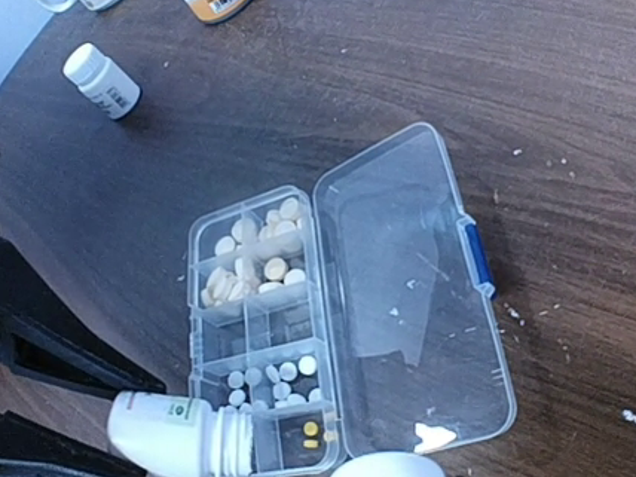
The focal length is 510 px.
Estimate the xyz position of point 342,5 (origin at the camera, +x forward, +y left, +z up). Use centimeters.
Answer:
(31.2, -1.3, 15.5)

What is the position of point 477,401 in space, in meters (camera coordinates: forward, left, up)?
(0.175, -0.059, -0.062)

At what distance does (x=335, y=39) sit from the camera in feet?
0.981

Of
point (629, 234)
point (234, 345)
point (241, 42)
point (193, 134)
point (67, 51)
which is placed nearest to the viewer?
point (629, 234)

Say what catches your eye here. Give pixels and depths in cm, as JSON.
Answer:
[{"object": "lid", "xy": [412, 317], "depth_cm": 20.1}]

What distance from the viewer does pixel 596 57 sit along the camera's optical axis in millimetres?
215

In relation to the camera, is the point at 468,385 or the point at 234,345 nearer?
the point at 468,385

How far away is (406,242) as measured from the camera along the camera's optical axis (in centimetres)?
21.7

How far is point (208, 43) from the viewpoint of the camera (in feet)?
1.177

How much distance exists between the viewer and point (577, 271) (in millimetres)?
179

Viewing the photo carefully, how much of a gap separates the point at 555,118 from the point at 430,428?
0.149 metres

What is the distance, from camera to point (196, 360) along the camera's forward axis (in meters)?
0.222

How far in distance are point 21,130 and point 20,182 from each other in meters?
0.085

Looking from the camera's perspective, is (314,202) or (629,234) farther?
(314,202)

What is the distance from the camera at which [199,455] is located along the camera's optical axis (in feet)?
0.484

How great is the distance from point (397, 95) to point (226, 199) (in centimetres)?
10.8

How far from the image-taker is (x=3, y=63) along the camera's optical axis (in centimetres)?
57.2

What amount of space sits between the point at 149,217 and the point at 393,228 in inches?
6.17
